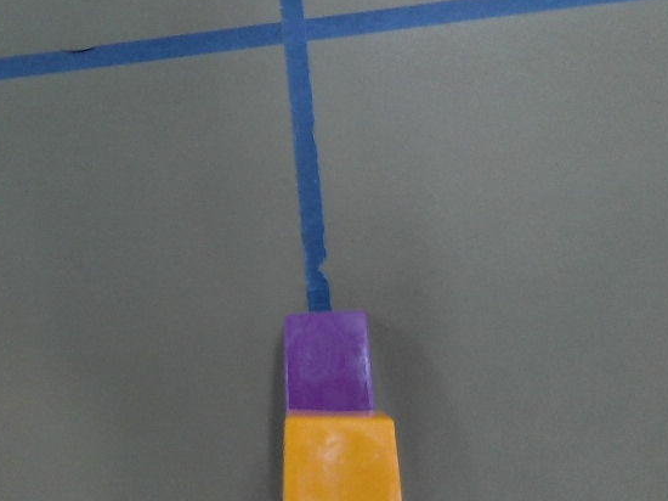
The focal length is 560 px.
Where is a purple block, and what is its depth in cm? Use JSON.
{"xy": [326, 364], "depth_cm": 20.0}
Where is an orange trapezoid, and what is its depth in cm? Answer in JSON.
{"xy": [340, 473], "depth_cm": 15.6}
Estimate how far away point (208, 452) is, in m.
0.23
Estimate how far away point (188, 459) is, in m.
0.23
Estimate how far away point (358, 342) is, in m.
0.20
